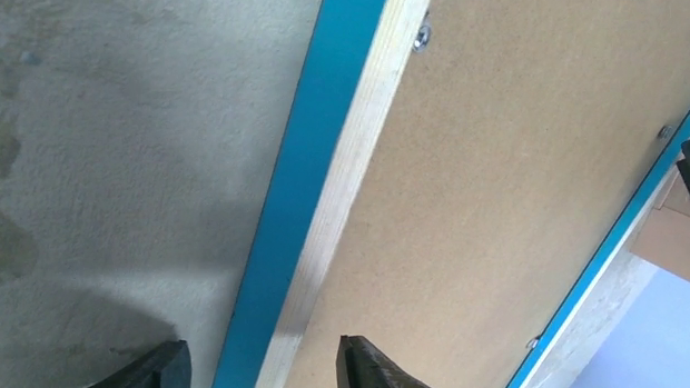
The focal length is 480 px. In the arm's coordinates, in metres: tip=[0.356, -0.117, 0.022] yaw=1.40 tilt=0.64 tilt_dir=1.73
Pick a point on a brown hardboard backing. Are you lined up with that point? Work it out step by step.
Brown hardboard backing: pixel (544, 88)
Spot straight below the gripper: (255, 339)
Error right in the image ≈ 0.150 m
Error up in the image ≈ 0.052 m
Image right, in the arm's axes = (cos(yaw), sin(yaw)) = (cos(1.40), sin(1.40)) = (0.170, 0.985)
Image up, in the arm's axes = (-sin(yaw), cos(yaw)) = (-0.985, 0.170)
Move = error right × image right + error up × image up = 0.150 × (0.170, 0.985) + 0.052 × (-0.985, 0.170) = (-0.026, 0.157) m
Goal = tip + move = (0.356, -0.117) + (-0.026, 0.157) = (0.330, 0.040) m
Length of the move = √((-0.026)² + 0.157²) = 0.159 m
Lined up (within 0.02 m)? 0.159 ≥ 0.02, so no
